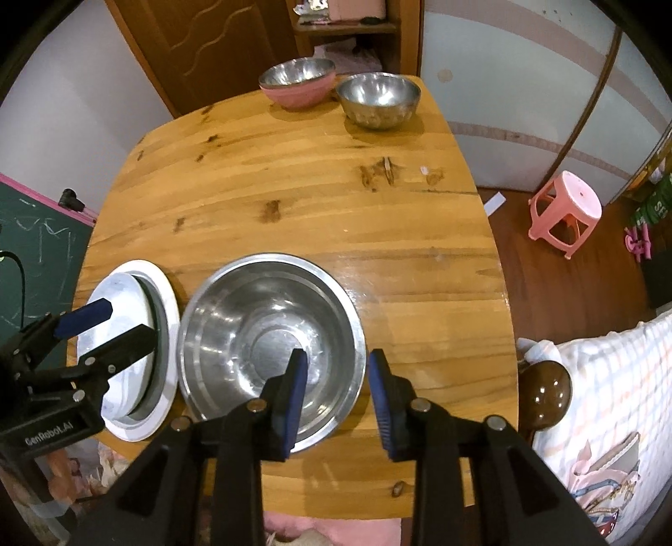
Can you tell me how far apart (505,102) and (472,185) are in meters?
0.731

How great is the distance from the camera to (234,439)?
6.1cm

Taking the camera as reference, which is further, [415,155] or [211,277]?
[415,155]

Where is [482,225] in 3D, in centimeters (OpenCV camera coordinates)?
(15.4, -6.8, 23.5)

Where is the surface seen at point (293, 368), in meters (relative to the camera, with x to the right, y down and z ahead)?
(-0.019, 0.034, 0.106)

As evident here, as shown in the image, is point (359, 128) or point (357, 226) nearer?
point (357, 226)

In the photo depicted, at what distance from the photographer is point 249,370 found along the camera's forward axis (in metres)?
0.214

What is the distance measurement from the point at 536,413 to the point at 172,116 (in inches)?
77.94

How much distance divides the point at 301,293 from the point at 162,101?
1.679 meters

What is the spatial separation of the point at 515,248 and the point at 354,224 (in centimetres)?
101.0

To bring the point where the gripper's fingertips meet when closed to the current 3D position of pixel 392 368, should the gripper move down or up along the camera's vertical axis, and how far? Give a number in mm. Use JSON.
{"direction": "down", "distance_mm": 30}

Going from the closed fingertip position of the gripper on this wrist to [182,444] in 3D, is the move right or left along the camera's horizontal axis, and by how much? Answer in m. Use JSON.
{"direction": "left", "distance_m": 0.048}

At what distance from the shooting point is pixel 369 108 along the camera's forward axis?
0.242 meters

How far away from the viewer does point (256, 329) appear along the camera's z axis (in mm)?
224

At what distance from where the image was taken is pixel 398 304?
0.721 ft

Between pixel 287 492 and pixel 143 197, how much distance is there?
464mm

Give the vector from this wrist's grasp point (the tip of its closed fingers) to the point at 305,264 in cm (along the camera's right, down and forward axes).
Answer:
(-2.4, -5.4, 5.4)

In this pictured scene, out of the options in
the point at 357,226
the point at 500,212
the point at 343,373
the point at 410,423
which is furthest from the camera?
the point at 500,212

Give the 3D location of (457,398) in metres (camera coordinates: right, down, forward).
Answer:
(0.103, 0.093, 0.187)

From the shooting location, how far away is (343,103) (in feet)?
0.848

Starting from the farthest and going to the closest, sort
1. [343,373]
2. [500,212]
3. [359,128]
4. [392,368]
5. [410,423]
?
[500,212], [359,128], [392,368], [343,373], [410,423]

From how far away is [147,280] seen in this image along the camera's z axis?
0.242 metres

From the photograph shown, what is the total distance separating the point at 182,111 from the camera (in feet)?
3.528

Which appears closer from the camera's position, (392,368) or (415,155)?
(392,368)

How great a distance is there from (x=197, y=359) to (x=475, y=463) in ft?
0.669

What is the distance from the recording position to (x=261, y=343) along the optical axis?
220 millimetres

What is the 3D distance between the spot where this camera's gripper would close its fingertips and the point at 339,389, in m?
0.051
